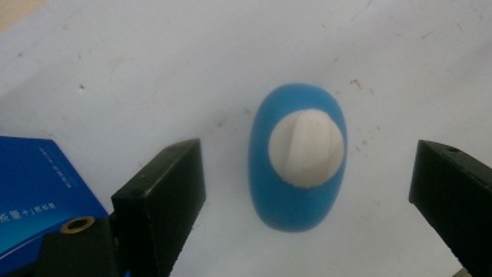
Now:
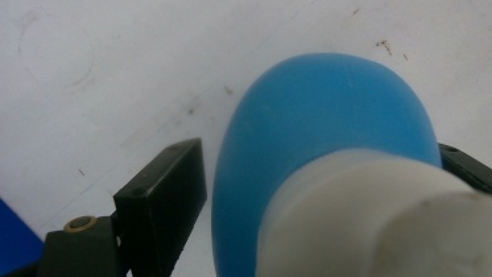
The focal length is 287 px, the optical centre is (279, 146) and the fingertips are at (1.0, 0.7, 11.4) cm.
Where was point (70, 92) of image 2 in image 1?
[139, 109]
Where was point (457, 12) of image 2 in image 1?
[406, 62]
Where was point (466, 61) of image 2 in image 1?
[415, 95]
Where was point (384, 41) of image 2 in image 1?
[356, 80]
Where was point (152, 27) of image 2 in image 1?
[197, 66]
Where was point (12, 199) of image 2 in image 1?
[90, 182]
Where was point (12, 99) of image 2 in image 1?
[100, 112]
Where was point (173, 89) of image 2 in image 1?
[209, 108]
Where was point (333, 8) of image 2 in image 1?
[320, 57]
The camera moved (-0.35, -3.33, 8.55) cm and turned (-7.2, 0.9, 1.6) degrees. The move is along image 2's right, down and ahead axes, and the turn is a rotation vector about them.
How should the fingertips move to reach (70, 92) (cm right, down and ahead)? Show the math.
Same point in image 1: (139, 109)
Lens distortion: small
With the camera's turn undone = (139, 109) rotated by (7.2, -0.9, -1.6) degrees = (128, 75)
Parallax in x = 128 - 70 = 58 px
Pixels from centre = 128 - 279 = -151 px
Depth = (focal length * move right - pixels from centre * move ahead) / parallax = (287 * (-0.35) - (-151) * 8.55) / 58 = (-100.45 - (-1291.05)) / 58 = 1190.6 / 58 = 20.5 cm
Right of the camera ≈ -15.1 cm
Down from the camera ≈ -3.9 cm
Offset = (right, down, depth) - fingertips = (-15.1, -3.9, 20.5) - (1.0, 0.7, 11.4) = (-16.1, -4.6, 9.1) cm
Would the fingertips close on that exact spot? no
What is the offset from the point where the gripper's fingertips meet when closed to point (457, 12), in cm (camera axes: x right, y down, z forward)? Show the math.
Same point in image 1: (406, 62)
Lens distortion: small
With the camera's turn undone = (406, 62) rotated by (7.2, -0.9, -1.6) degrees = (403, 18)
Parallax in x = 403 - 457 = -54 px
Pixels from centre = 403 - 279 = 124 px
Depth = (focal length * move right - pixels from centre * move ahead) / parallax = (287 * (-0.35) - 124 * 8.55) / (-54) = (-100.45 - 1060.2) / (-54) = -1160.65 / (-54) = 21.5 cm
Right of the camera ≈ 13.4 cm
Down from the camera ≈ -10.2 cm
Offset = (right, down, depth) - fingertips = (13.4, -10.2, 21.5) - (1.0, 0.7, 11.4) = (12.4, -10.9, 10.1) cm
Would the fingertips close on that exact spot? no
